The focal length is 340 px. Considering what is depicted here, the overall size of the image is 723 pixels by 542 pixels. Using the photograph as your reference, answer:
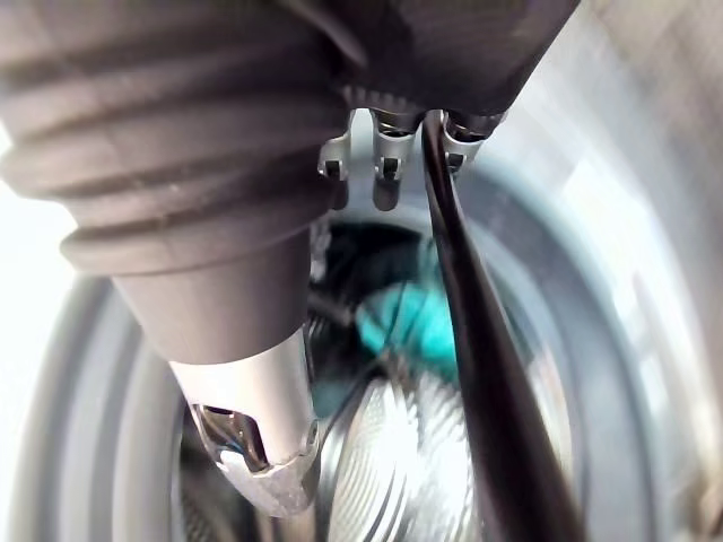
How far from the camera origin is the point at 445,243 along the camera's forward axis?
3.34 inches

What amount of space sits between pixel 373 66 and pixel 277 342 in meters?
0.058

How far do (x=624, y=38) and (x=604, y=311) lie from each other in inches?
11.26

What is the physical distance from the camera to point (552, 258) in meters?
0.288

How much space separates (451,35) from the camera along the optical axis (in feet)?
0.213

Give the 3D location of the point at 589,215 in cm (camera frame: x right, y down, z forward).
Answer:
(20.5, -5.9, 29.7)

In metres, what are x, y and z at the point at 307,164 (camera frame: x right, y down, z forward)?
(-0.008, -0.021, 0.061)

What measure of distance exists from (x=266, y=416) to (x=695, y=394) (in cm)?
37.8

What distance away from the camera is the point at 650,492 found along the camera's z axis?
24.4 centimetres

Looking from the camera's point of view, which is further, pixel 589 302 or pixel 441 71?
pixel 589 302

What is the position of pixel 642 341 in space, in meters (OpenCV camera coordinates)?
(0.246, 0.049, 0.289)

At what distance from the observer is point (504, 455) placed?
0.056 meters

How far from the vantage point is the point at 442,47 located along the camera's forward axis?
6.7 cm

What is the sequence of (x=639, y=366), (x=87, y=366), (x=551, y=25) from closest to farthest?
(x=551, y=25) < (x=87, y=366) < (x=639, y=366)

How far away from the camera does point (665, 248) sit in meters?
0.324

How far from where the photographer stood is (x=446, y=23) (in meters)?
0.063

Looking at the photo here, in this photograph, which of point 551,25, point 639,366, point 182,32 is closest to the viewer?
point 182,32

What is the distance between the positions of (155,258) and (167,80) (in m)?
0.025

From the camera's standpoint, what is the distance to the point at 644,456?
0.256m

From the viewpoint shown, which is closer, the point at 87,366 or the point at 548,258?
the point at 87,366

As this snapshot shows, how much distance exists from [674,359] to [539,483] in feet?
1.128

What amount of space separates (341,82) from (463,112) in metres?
0.035

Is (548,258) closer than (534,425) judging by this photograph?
No
